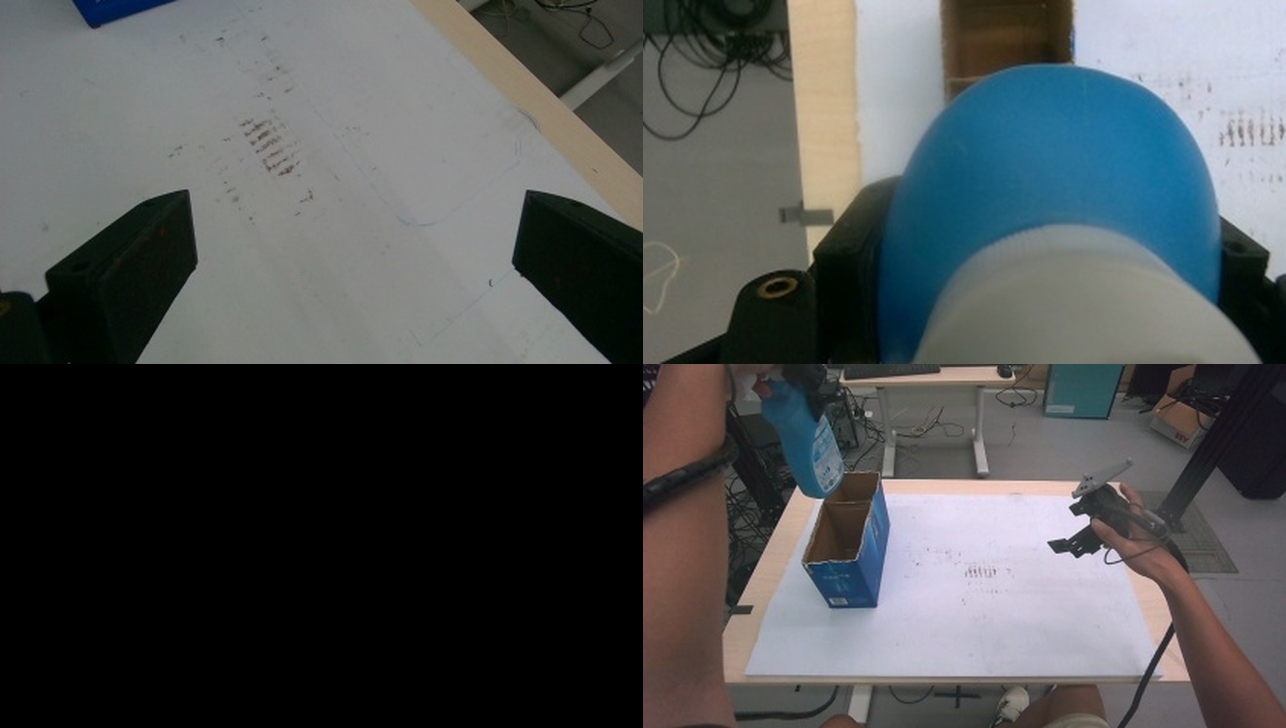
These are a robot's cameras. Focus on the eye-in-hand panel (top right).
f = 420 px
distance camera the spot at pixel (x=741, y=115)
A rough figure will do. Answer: 121 centimeters
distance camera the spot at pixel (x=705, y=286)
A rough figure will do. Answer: 129 centimeters
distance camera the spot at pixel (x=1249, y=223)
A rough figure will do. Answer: 47 centimeters
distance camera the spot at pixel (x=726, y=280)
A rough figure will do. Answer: 128 centimeters
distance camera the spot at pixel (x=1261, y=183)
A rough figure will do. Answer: 46 centimeters
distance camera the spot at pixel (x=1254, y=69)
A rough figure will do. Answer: 45 centimeters
